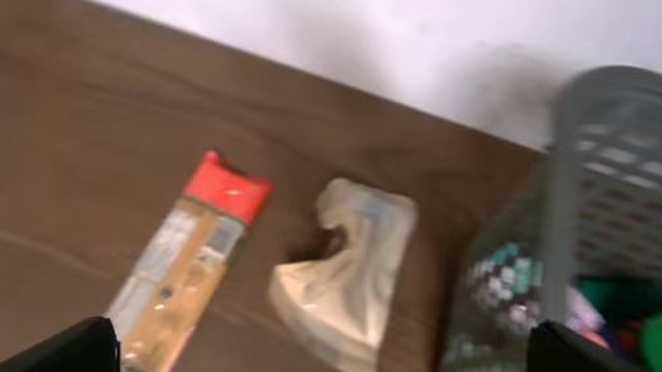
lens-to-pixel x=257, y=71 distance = 60.9 cm
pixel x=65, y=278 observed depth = 45.1 cm
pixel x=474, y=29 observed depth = 47.9 cm
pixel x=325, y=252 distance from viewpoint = 50.6 cm
